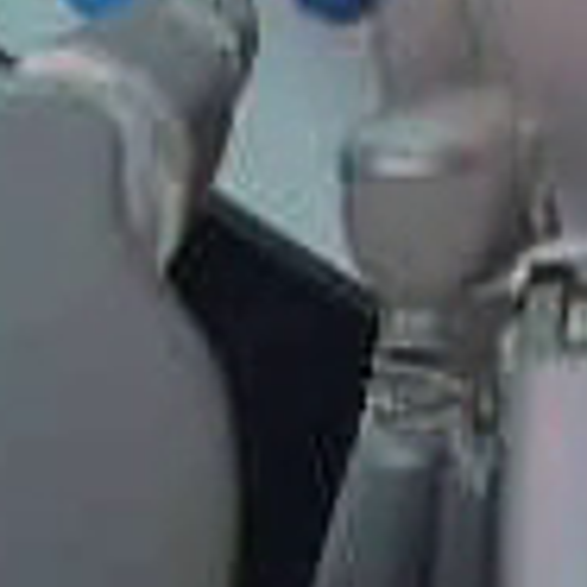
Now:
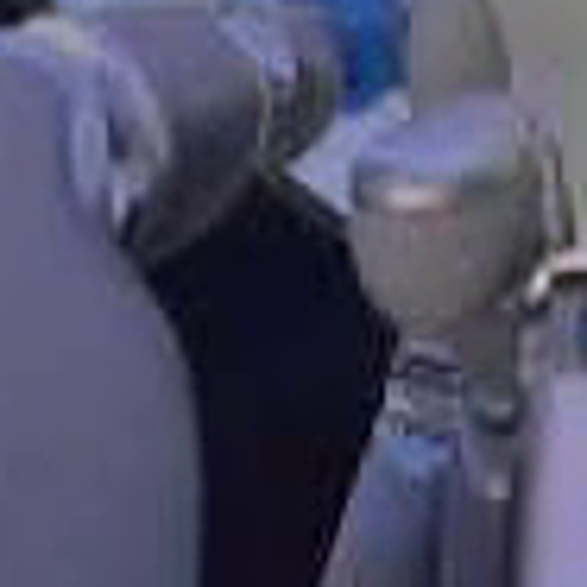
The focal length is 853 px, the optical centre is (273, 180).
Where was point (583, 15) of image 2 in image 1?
out of view
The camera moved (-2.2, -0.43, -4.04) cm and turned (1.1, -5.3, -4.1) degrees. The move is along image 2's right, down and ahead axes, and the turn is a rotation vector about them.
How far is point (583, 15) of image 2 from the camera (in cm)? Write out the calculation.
In image 1: out of view, so can't triangulate
Estimated depth ≈ 18.0 cm
